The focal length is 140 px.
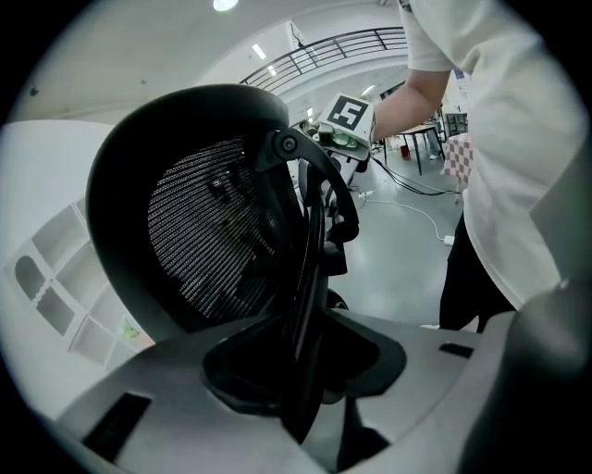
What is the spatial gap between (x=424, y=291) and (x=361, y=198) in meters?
1.707

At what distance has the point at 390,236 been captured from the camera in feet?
4.351

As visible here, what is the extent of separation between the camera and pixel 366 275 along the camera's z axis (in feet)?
3.854

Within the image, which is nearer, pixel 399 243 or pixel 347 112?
pixel 347 112

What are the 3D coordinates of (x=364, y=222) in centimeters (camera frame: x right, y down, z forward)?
(86.3, -18.6, 169.4)

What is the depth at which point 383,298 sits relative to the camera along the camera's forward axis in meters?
0.948

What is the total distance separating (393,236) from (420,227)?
0.313 meters

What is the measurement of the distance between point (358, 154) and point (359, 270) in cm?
124.5

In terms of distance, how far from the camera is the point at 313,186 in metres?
0.249

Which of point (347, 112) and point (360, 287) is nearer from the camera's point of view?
point (347, 112)

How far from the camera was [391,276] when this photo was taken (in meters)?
1.035

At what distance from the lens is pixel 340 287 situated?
1.223 meters

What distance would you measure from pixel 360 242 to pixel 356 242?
46mm

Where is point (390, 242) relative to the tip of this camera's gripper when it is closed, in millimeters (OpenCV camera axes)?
(945, -1, 1169)

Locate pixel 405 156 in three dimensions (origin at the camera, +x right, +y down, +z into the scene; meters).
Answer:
(2.433, -1.817, 2.431)

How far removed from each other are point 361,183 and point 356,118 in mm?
2768

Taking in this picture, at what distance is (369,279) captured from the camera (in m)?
1.136

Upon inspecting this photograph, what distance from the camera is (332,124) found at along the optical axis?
186 millimetres

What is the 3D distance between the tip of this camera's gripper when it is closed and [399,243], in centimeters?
149.1

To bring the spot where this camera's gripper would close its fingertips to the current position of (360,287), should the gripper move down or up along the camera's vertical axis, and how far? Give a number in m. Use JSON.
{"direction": "down", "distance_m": 0.391}

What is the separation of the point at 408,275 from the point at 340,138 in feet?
4.029

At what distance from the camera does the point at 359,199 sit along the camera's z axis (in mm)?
2152

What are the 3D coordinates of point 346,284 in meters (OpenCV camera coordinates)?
(0.448, 0.443, 1.216)
